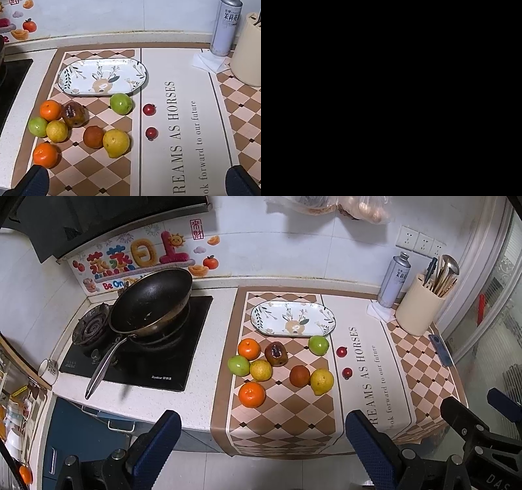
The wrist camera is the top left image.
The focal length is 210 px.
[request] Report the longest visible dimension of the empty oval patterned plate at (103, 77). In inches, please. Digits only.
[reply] 11
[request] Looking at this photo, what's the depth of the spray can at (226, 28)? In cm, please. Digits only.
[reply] 63
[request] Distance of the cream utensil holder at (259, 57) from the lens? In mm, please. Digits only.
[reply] 548
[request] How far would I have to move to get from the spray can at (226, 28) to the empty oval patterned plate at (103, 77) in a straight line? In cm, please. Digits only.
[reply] 44
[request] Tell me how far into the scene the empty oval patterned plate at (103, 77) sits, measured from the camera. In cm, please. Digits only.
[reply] 67
